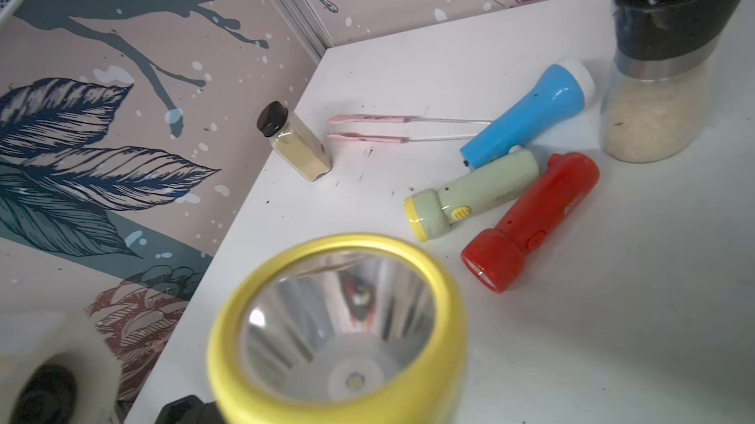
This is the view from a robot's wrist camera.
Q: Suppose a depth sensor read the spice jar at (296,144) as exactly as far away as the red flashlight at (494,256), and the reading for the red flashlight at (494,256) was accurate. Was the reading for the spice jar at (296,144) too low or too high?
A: too low
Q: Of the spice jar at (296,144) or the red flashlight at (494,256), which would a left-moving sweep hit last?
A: the spice jar
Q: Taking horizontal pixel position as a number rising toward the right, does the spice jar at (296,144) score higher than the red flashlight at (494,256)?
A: no
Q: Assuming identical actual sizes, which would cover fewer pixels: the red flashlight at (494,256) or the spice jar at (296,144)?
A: the spice jar
